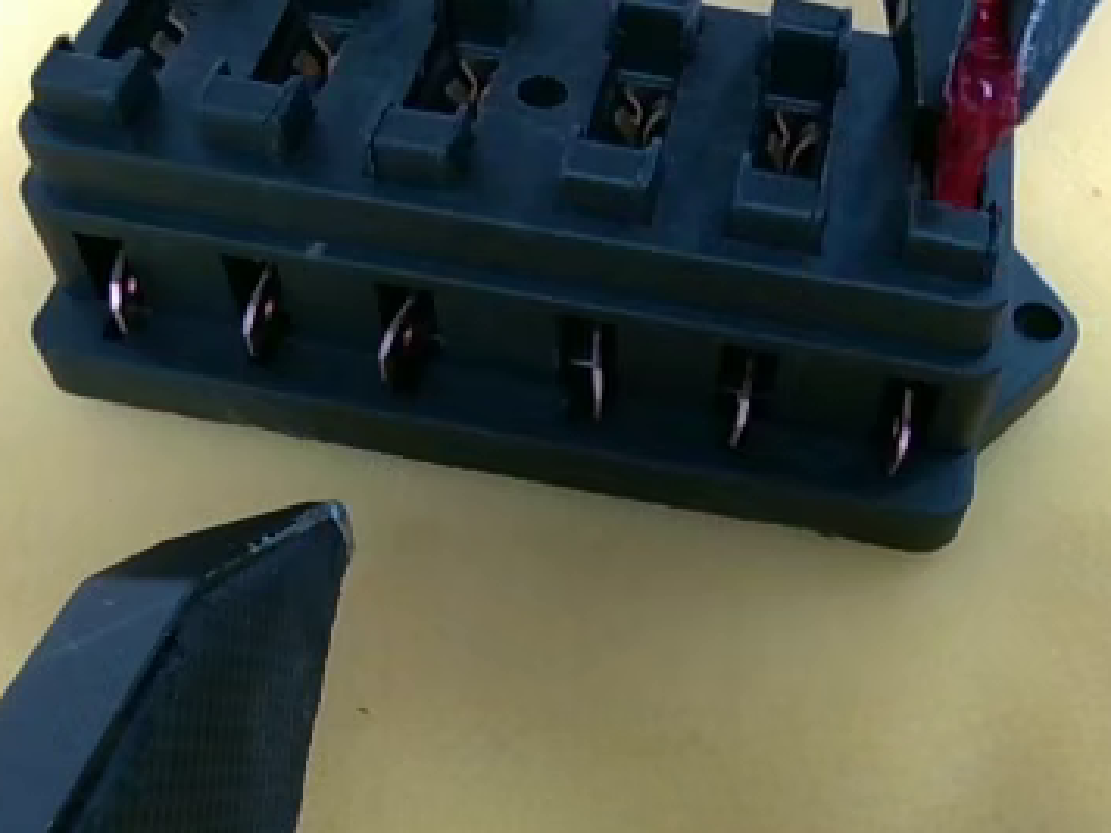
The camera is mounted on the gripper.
Input: What is the longest measurement of the small red fuse? Answer in a sentence.
Output: The longest side of the small red fuse is approximately 18 millimetres.
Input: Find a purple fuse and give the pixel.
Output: This image doesn't seem to have a purple fuse in it.
